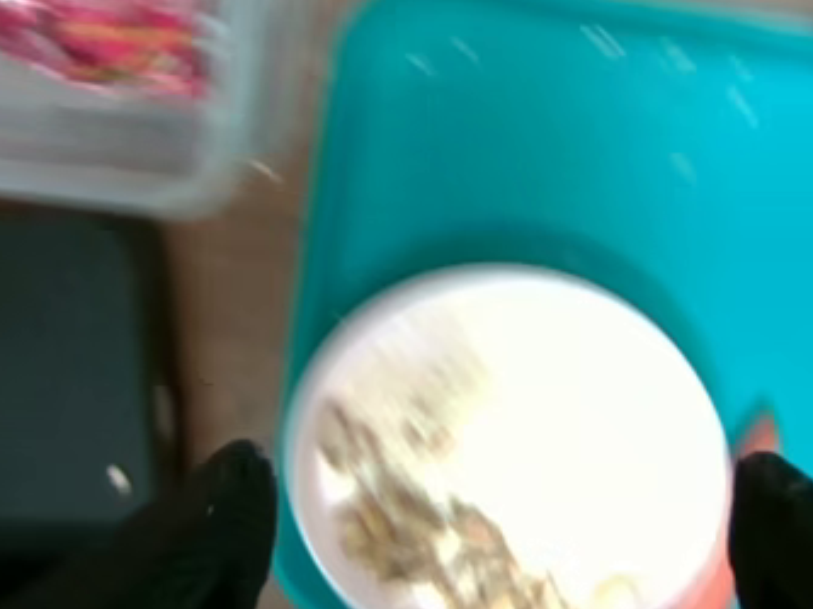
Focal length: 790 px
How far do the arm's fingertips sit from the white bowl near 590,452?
roughly 10.3 inches
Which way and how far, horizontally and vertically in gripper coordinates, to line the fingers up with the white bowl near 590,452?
1.5 inches right, then 6.9 inches down
